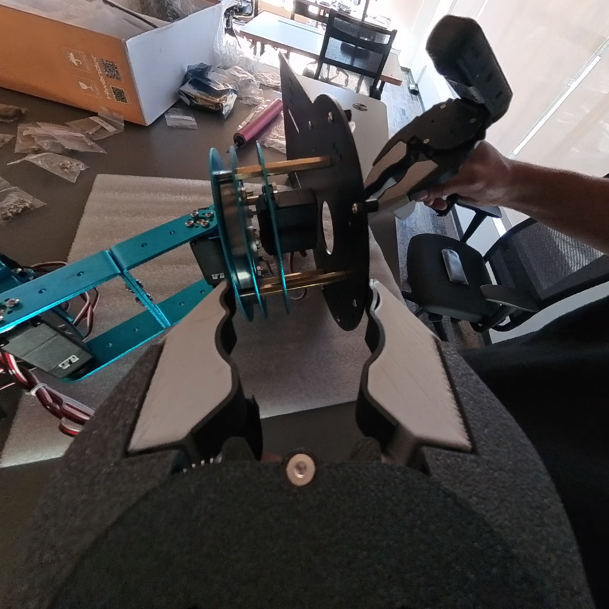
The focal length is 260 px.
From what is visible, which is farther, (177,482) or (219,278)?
(219,278)

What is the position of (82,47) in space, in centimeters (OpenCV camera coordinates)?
(-25.1, -29.0, 28.9)

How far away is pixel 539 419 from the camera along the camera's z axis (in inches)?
8.69

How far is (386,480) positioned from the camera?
0.050 meters

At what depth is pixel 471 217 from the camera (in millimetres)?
2165

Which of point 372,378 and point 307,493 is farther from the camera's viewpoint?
point 372,378

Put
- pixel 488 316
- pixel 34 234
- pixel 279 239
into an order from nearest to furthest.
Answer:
pixel 279 239 → pixel 34 234 → pixel 488 316

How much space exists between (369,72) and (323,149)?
2340 mm

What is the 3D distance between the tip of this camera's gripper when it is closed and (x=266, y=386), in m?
0.097

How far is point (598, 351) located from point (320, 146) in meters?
0.287

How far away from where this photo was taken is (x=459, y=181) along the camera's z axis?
0.996 ft

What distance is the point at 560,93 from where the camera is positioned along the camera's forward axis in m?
1.666

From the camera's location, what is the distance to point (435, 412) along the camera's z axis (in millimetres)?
67

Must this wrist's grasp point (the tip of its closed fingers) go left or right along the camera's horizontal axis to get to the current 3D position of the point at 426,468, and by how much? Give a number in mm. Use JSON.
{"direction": "right", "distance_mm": 27}

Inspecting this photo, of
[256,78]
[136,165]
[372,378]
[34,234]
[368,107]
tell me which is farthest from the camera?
[368,107]

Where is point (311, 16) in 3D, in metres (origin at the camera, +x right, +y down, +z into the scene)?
(0.085, -3.283, 2.914)

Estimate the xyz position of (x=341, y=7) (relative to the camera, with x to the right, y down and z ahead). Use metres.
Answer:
(0.400, -3.246, 2.792)

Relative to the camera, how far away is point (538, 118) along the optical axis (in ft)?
5.908

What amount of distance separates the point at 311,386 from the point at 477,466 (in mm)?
158

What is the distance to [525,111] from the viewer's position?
1930 millimetres

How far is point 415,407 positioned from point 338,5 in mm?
4297

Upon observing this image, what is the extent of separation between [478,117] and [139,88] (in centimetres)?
39.6

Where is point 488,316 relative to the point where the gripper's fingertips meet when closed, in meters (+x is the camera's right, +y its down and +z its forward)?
(0.846, 0.068, 1.021)

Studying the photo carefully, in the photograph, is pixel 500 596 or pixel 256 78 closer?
pixel 500 596

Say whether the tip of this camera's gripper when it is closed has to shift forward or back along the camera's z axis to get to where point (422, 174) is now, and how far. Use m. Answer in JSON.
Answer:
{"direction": "forward", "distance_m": 0.124}

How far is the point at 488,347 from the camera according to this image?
0.330 m

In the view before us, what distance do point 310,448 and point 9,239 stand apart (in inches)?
12.27
